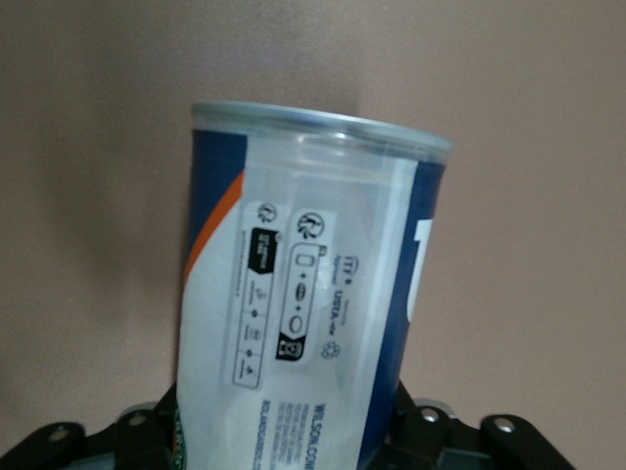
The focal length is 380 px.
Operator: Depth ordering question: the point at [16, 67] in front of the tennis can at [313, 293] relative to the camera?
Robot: Nope.
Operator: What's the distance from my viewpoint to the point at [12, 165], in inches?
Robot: 6.2 in.
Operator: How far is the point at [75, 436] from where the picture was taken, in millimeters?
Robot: 102 mm.
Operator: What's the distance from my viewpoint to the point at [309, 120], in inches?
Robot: 3.4 in.
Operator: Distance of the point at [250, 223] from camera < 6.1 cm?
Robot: Nope.
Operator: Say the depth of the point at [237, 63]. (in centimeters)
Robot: 16.9 cm.
